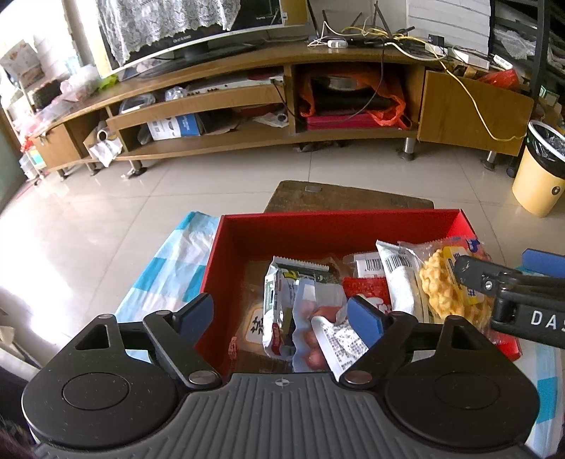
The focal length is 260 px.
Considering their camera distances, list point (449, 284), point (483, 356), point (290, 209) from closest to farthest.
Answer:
point (483, 356)
point (449, 284)
point (290, 209)

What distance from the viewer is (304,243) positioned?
0.976 feet

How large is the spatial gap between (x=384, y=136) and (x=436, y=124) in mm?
177

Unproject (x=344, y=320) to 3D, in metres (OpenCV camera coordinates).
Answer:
(0.047, 0.062, 0.189)

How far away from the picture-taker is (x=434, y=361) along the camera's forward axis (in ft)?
0.20

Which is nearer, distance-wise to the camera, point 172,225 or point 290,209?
point 290,209

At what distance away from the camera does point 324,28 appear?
0.63 meters

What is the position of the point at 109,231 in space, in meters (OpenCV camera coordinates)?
(-0.642, -0.026, 0.830)

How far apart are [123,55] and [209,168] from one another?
2.134 ft

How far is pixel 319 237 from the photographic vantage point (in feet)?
0.95

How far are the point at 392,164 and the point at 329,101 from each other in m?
0.31

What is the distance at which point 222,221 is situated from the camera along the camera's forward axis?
27.7 cm

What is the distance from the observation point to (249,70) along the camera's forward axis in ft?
2.27

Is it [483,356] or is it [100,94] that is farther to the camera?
[100,94]

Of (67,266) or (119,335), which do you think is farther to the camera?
(67,266)

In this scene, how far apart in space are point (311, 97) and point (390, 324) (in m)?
0.76

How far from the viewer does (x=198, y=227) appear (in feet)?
1.25

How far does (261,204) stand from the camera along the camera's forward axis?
792 millimetres

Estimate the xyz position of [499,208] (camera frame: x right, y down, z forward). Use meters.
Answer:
(0.728, -0.103, 0.660)

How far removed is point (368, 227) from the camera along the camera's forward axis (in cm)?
27.8

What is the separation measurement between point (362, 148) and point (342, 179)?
20.6 cm

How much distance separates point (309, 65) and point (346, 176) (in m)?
0.38

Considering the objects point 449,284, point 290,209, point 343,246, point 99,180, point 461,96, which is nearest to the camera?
point 449,284
